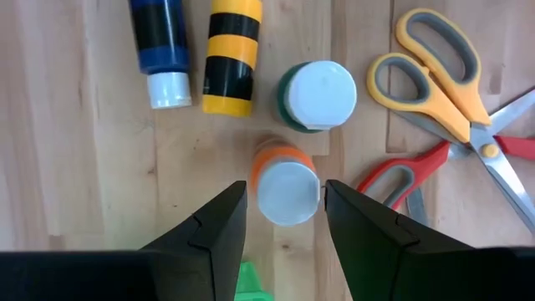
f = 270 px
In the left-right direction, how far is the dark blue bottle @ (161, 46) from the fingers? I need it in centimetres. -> Left: 7.4 centimetres
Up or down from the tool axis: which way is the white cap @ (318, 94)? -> Up
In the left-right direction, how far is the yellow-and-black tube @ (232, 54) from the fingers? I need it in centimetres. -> Left: 3.0 centimetres
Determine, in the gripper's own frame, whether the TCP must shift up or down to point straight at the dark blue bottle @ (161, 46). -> Up
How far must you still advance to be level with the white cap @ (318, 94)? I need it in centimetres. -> 1.0 centimetres
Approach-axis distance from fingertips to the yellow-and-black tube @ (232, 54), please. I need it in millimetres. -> 81 millimetres
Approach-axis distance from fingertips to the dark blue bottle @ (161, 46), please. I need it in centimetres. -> 8.3 centimetres
